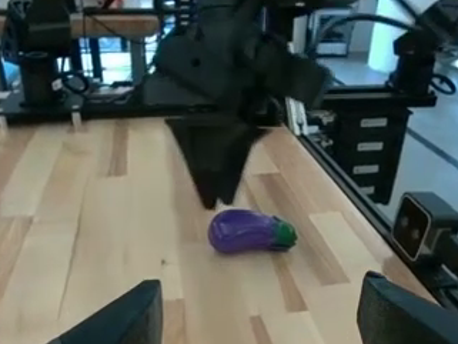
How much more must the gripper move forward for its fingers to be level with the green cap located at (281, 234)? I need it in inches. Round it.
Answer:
Measured along the approach axis, the fingertips are short of the green cap located at (281, 234) by 11 inches.
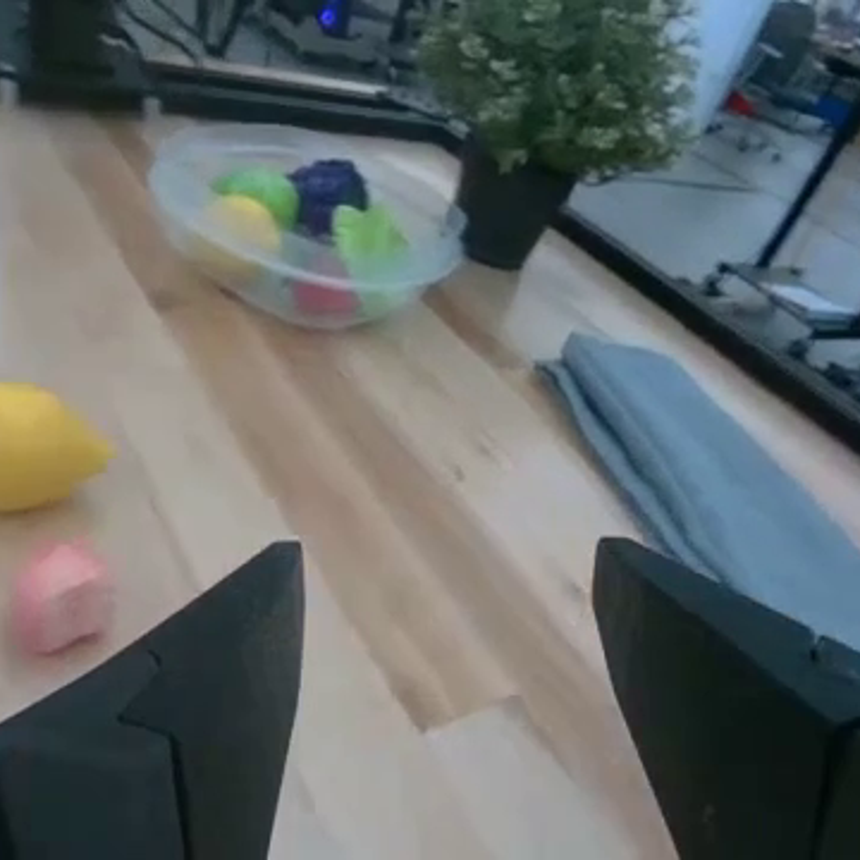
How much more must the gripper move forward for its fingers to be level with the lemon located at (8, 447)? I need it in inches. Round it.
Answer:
Measured along the approach axis, the fingertips are short of the lemon located at (8, 447) by 5 inches.
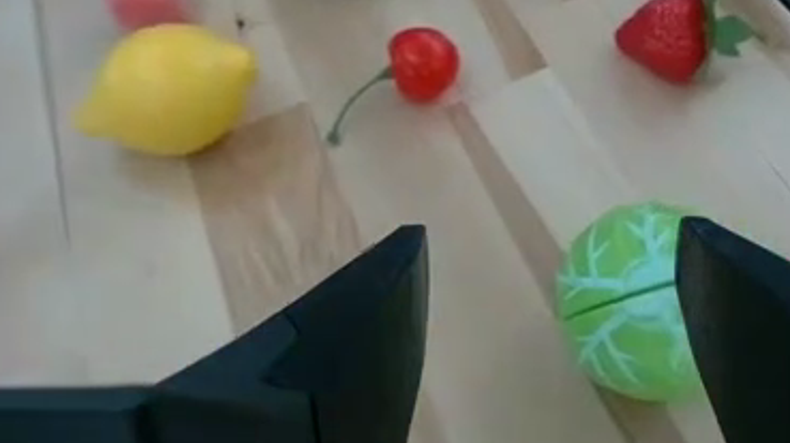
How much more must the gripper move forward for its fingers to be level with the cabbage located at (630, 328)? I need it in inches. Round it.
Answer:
Measured along the approach axis, the fingertips are short of the cabbage located at (630, 328) by 2 inches.
